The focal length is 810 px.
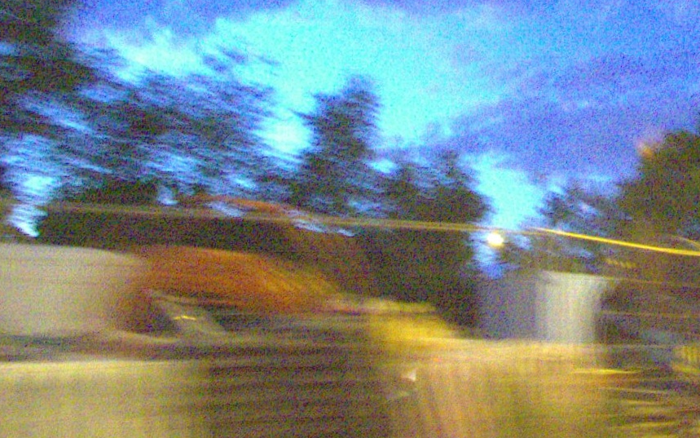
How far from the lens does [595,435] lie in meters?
6.34

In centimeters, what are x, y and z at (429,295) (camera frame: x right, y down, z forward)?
(204, 189, 2070)

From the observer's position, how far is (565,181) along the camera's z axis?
1092 inches

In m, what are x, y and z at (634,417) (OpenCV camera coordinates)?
(2.27, 1.51, 6.13)

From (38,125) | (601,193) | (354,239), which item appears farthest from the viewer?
(601,193)

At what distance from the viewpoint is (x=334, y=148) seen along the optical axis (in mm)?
20247

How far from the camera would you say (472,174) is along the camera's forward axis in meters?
21.9

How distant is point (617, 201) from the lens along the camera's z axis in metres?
25.2

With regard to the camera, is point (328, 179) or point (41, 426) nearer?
point (41, 426)

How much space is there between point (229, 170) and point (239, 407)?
48.4 feet

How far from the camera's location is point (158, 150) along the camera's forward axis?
1717 cm

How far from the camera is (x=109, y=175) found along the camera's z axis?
1654 cm

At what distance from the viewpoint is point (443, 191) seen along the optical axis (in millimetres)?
21330

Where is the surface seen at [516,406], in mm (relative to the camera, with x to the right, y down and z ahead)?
(1137, 1233, 5377)

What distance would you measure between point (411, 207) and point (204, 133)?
5.19 metres

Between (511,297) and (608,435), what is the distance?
13686 millimetres

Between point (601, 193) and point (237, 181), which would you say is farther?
point (601, 193)

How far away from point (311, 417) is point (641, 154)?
24.2 m

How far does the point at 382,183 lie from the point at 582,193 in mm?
8661

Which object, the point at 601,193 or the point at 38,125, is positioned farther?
the point at 601,193

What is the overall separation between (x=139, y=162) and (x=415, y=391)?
13.7 m

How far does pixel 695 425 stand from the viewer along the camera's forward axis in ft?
23.7

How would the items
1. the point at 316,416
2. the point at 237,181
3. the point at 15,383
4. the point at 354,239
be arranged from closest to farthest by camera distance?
the point at 15,383
the point at 316,416
the point at 237,181
the point at 354,239
